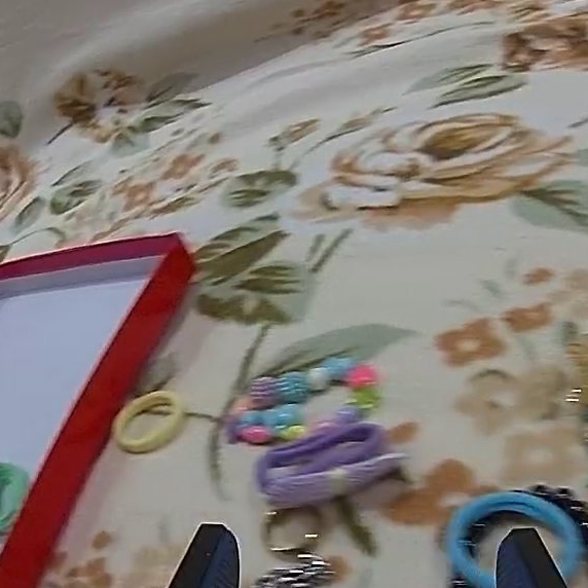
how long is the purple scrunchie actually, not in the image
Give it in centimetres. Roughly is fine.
5
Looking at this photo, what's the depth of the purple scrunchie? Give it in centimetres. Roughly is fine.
22
